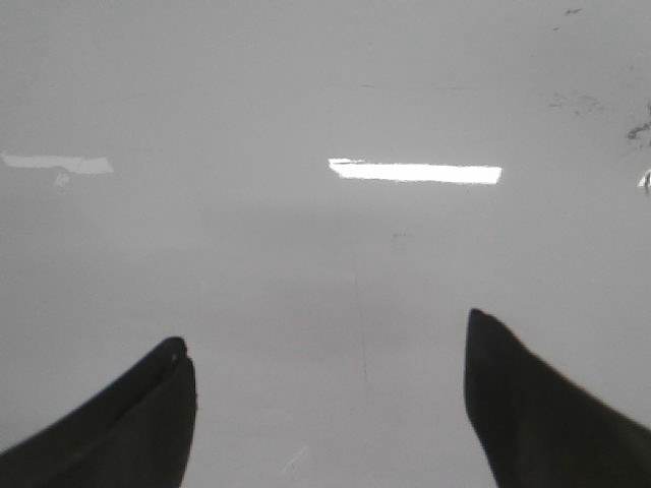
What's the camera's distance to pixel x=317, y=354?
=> approx. 13.7 inches
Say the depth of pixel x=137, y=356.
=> approx. 14.3 inches
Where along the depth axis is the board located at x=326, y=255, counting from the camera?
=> approx. 13.5 inches
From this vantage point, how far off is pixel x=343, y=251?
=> approx. 13.5 inches
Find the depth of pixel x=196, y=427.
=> approx. 14.3 inches
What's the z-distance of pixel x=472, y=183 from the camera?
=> approx. 13.0 inches
